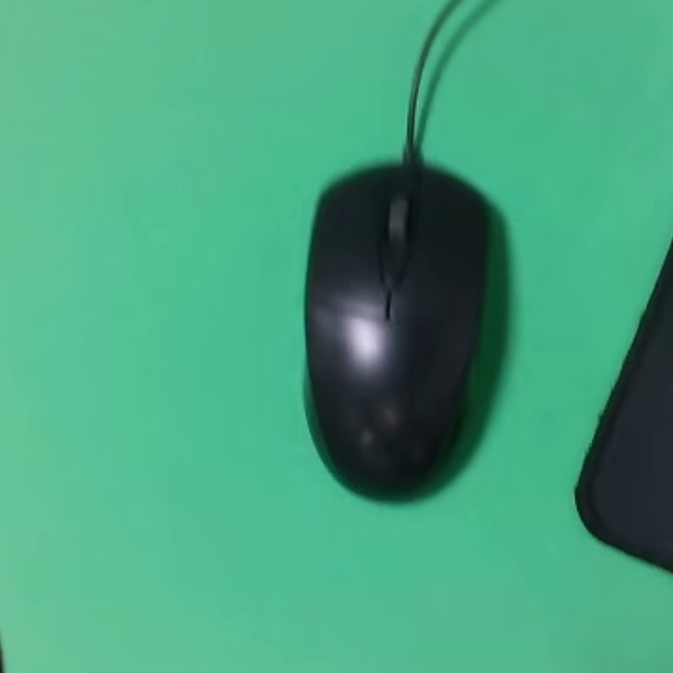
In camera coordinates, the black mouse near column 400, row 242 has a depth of 35.7cm.
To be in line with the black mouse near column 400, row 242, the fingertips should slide 0.8cm to the left.
